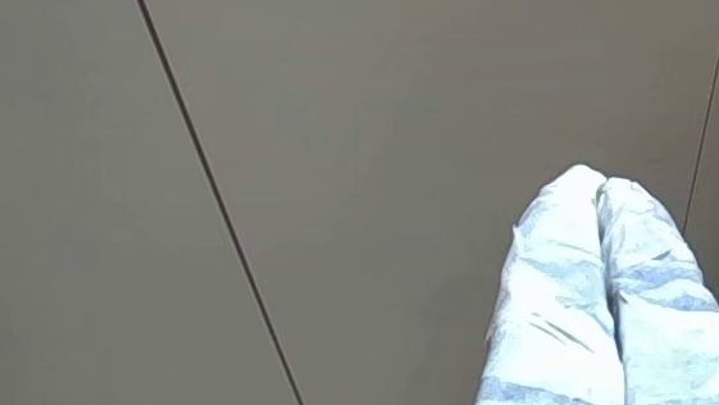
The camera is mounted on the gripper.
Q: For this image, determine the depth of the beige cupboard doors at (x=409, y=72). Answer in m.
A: roughly 0.706 m
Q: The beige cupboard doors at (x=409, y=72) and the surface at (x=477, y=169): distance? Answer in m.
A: roughly 0.131 m
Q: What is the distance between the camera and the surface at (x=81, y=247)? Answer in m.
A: roughly 0.850 m
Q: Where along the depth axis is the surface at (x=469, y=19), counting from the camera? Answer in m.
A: roughly 0.668 m
